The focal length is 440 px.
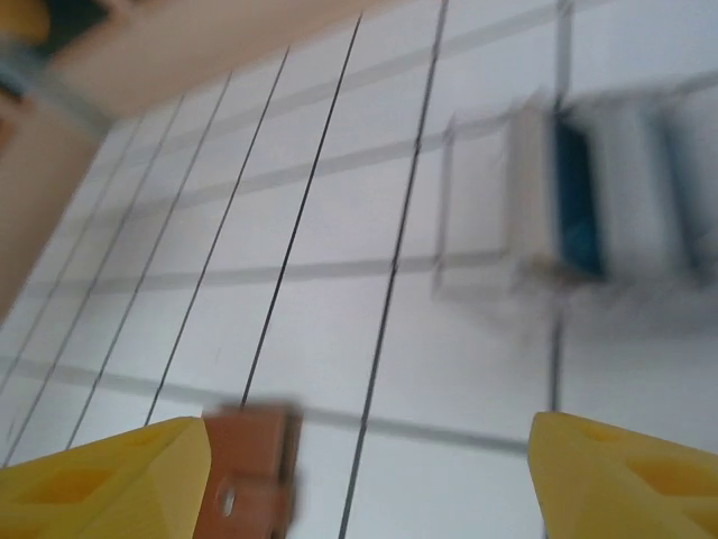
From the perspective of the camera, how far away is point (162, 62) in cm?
62.2

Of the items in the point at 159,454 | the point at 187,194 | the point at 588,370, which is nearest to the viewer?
the point at 159,454

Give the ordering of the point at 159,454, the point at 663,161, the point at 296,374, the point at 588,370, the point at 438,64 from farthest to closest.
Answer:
the point at 438,64 > the point at 296,374 > the point at 588,370 > the point at 663,161 > the point at 159,454

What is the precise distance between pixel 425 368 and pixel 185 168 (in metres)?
0.40

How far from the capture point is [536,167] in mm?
183

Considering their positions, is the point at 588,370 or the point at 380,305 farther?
the point at 380,305

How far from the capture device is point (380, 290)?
28.7cm

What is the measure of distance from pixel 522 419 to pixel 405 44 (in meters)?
0.33

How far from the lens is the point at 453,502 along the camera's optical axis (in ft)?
0.68

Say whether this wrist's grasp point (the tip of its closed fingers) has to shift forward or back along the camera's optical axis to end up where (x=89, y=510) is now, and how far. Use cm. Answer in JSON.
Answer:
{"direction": "back", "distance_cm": 3.5}

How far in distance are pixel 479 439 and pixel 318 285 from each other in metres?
0.15

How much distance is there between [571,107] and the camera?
10.76 inches

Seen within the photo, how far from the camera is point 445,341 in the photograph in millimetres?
247

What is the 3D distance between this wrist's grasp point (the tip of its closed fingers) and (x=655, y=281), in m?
0.13

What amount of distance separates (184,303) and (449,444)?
0.27 m

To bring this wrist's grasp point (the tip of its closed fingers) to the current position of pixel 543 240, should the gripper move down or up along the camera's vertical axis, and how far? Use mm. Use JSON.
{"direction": "up", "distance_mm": 47}

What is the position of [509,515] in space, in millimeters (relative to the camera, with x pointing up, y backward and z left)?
(-107, -194, -67)

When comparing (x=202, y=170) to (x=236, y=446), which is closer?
(x=236, y=446)

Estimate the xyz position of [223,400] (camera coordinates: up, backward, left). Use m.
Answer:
(-0.090, -0.317, 0.097)

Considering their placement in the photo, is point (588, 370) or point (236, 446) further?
point (236, 446)

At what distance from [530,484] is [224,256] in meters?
0.30

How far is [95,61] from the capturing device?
648 millimetres

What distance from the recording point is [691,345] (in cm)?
18.7

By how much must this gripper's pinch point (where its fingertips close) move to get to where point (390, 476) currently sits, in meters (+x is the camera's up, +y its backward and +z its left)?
(-0.071, -0.136, -0.015)

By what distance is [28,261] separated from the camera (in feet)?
2.22

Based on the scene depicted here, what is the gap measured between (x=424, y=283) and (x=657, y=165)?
0.14m

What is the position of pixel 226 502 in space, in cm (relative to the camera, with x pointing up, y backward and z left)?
(-13.2, -25.4, 7.7)
